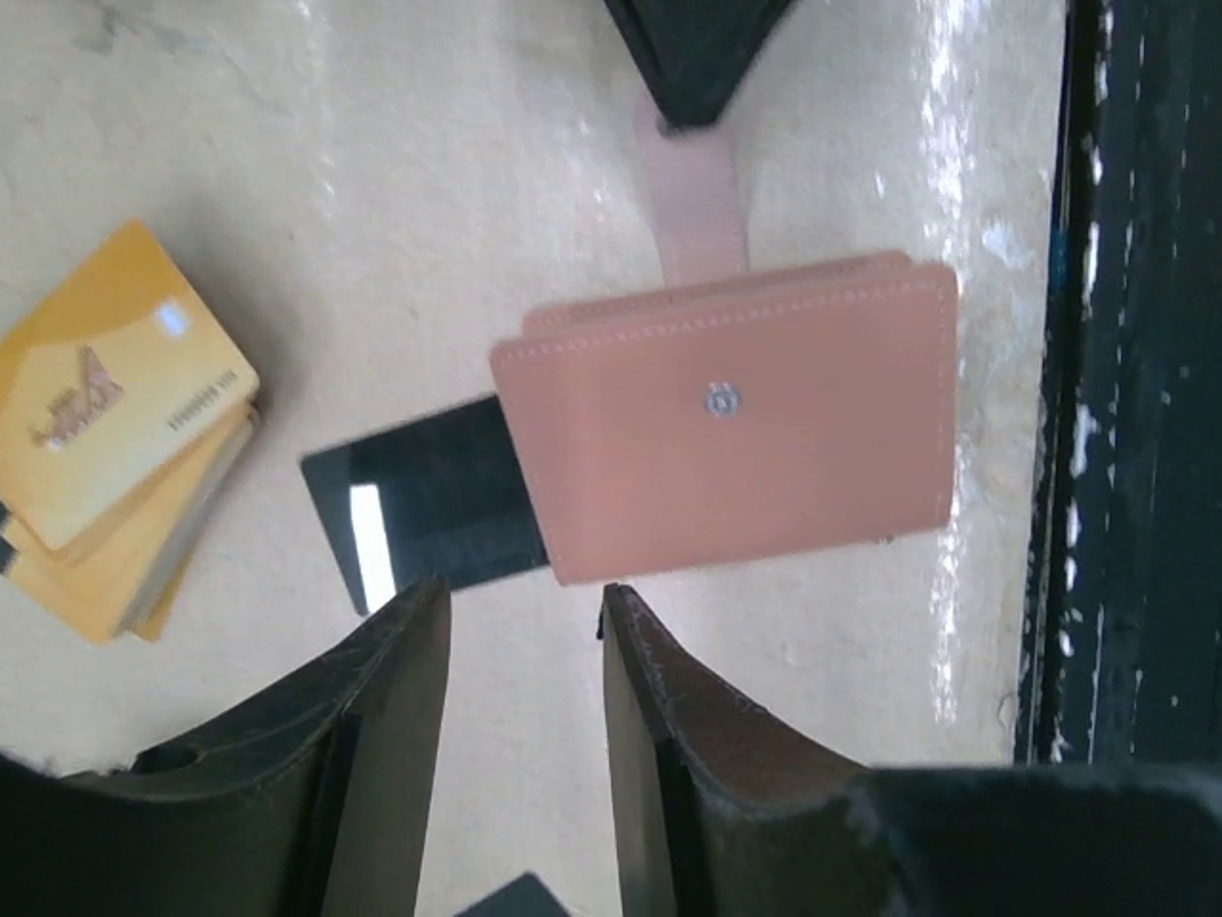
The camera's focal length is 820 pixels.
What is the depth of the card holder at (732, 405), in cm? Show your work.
Real size ≈ 10.8 cm
Edges: (517, 455), (952, 384)
Size in pixels = √((952 − 517)² + (455 − 384)²) = 441 px
Depth = focal length × real size / size in pixels = 820 × 10.8 / 441 = 20.1 cm
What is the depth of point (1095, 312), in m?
0.21
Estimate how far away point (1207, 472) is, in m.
0.21
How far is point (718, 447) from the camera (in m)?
0.20
